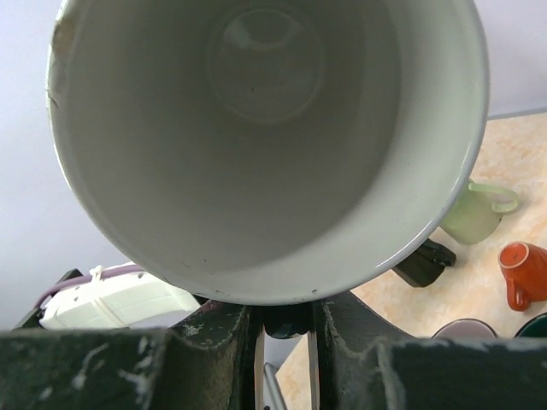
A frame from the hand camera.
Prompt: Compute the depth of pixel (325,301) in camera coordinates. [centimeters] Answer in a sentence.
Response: Pixel (325,301) appears at a camera distance of 9.1 centimeters.

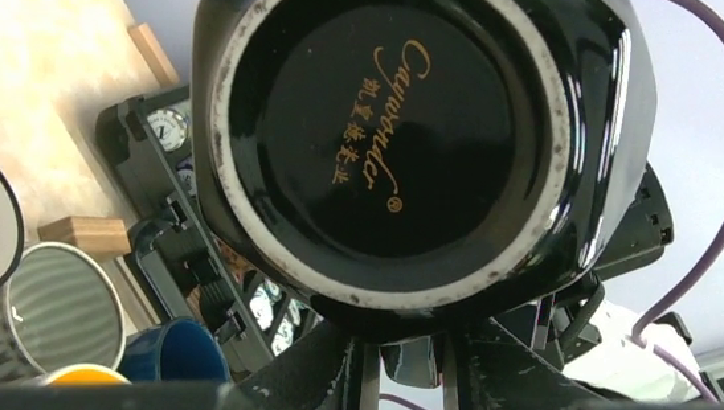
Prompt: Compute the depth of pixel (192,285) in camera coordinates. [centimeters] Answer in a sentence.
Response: Pixel (192,285) appears at a camera distance of 55.6 centimeters.

